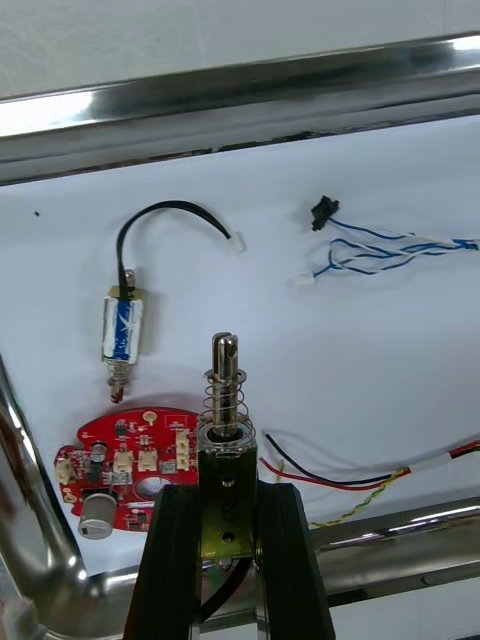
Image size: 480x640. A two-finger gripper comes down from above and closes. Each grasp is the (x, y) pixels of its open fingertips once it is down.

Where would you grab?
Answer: [[79, 328], [168, 337]]

